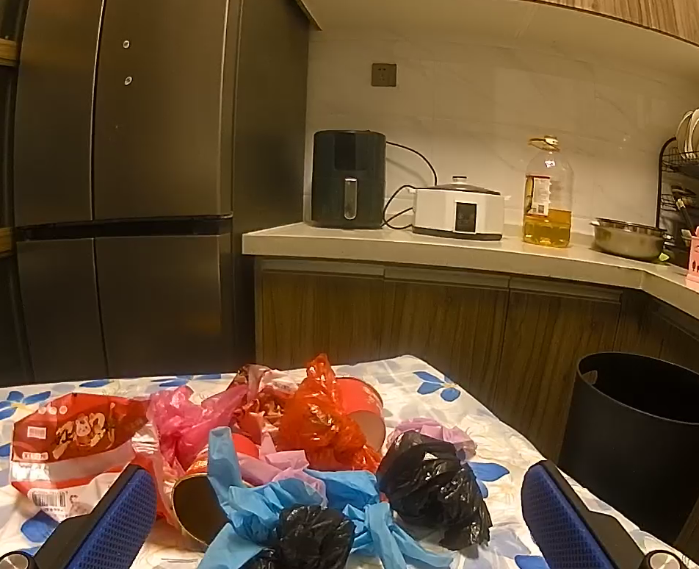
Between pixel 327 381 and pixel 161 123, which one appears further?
pixel 161 123

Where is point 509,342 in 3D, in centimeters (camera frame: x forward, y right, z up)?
(102.0, 37.7, -12.9)

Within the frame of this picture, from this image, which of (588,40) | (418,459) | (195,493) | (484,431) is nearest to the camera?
(195,493)

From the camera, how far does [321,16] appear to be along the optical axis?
134.5 cm

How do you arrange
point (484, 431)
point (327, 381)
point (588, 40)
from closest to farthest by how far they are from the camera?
1. point (327, 381)
2. point (484, 431)
3. point (588, 40)

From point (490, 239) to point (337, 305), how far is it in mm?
492

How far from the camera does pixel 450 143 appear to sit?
4.844 ft

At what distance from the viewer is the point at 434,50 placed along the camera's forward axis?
1427 mm

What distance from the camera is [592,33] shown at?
45.20 inches

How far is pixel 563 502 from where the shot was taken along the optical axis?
8.7 centimetres

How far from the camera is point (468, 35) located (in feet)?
4.578

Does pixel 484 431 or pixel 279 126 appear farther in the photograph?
pixel 279 126

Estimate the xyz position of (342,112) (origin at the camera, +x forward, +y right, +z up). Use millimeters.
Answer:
(1515, -21, 606)

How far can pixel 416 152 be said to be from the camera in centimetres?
148.9

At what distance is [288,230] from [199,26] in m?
0.564

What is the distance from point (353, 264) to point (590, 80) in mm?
1148

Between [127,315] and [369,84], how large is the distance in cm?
108.9

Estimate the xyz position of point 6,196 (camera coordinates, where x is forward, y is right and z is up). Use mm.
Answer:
(1064, -1020, 305)

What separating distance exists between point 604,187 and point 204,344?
1395 millimetres

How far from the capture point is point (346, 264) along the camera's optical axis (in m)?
1.051

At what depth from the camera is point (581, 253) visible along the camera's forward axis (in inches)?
45.24

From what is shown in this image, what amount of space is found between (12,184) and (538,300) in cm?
144.6

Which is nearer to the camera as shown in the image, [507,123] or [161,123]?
[161,123]
